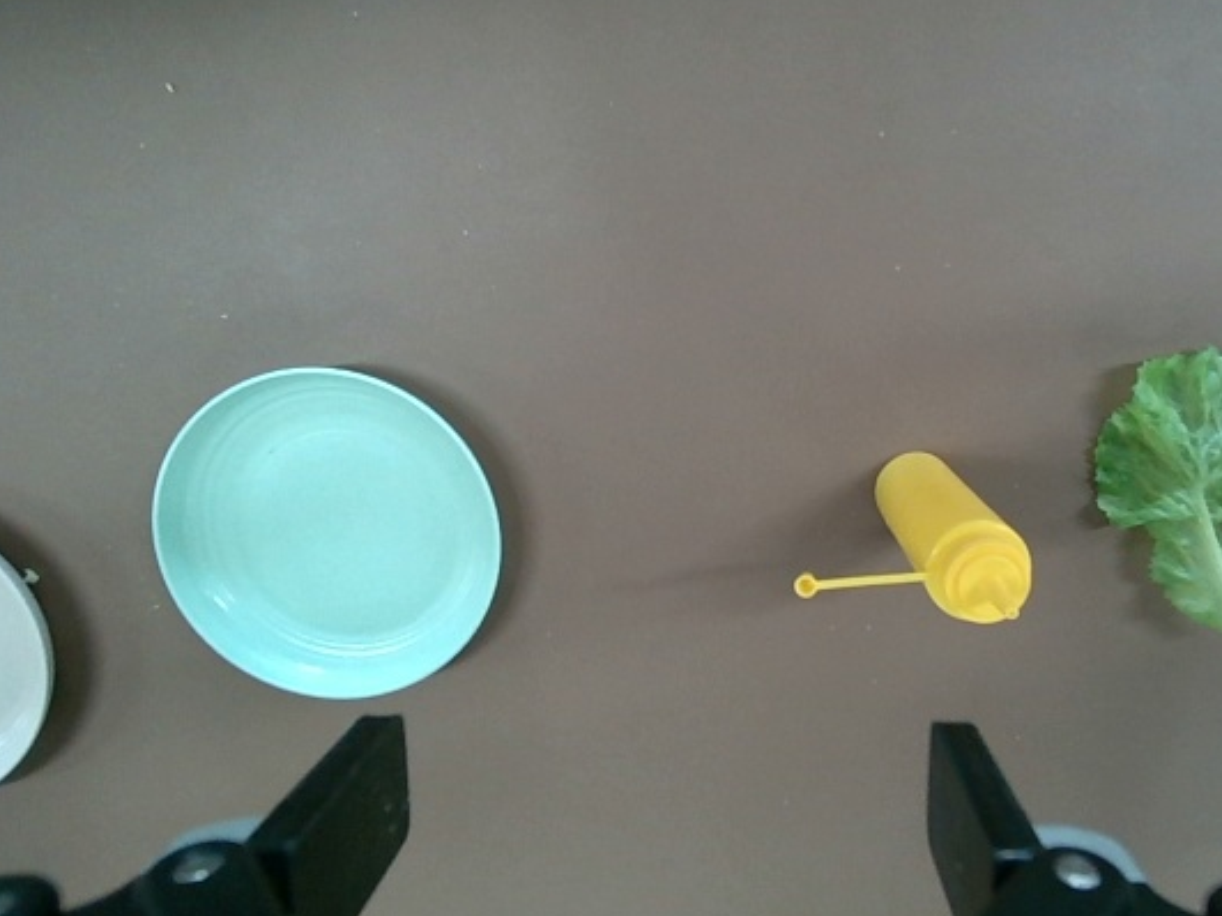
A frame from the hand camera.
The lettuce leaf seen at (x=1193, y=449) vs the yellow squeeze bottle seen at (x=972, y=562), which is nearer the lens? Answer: yellow squeeze bottle
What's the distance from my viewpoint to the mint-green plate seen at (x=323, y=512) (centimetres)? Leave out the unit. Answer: 52.5
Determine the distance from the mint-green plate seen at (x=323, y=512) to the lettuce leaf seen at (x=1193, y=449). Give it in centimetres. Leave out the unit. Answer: 50.8
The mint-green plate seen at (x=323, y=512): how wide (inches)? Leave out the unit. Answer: 7.8
